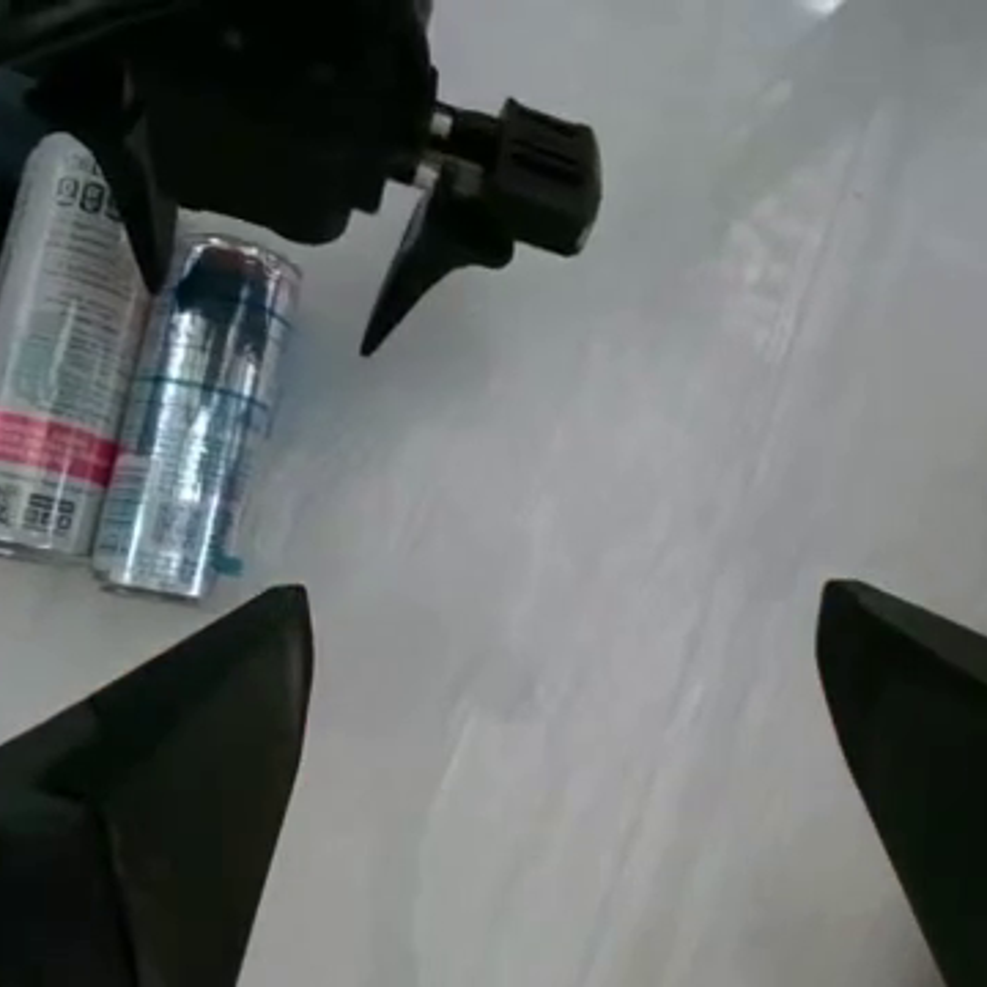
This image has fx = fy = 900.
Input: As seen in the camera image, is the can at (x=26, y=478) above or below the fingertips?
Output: above
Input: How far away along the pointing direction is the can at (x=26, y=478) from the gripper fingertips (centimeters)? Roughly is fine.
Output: 19
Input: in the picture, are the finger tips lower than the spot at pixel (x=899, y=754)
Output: no
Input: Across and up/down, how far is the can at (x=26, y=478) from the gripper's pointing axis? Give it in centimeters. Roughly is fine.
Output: left: 16; down: 4
